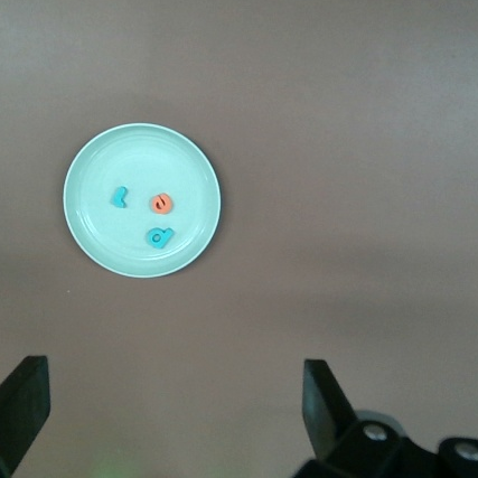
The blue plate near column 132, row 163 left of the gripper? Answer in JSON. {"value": true}
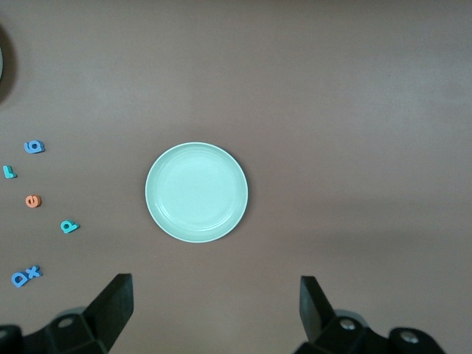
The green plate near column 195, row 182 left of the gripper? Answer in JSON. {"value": true}
